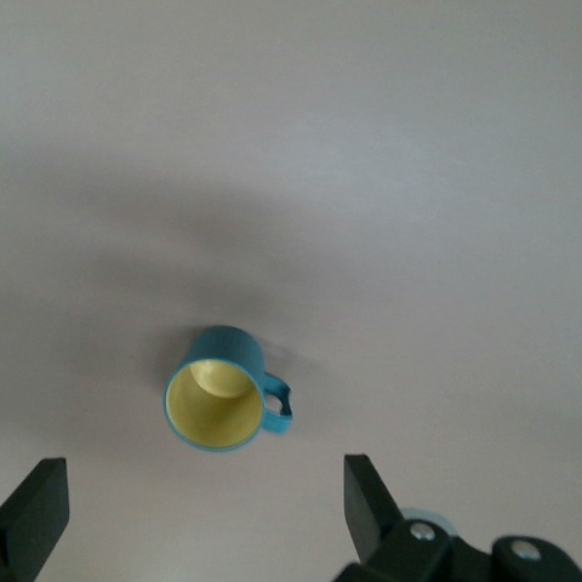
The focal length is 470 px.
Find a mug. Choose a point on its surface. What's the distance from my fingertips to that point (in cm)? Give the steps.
Where the fingertips would meet: pixel (206, 463), depth ≈ 16.4 cm
Mug: pixel (216, 393), depth ≈ 46.9 cm
Forward = object depth - fingertip depth = 46.9 - 16.4 = 30.5 cm
Right of the fingertips ≈ -1.0 cm
Down from the fingertips ≈ 4.1 cm
Straight-line distance = sqrt(forward^2 + right^2 + down^2) = sqrt(30.5^2 + (-1.0)^2 + 4.1^2) = 30.8 cm
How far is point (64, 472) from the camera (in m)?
0.149
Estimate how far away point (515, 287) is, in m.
0.420
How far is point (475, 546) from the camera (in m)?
0.482
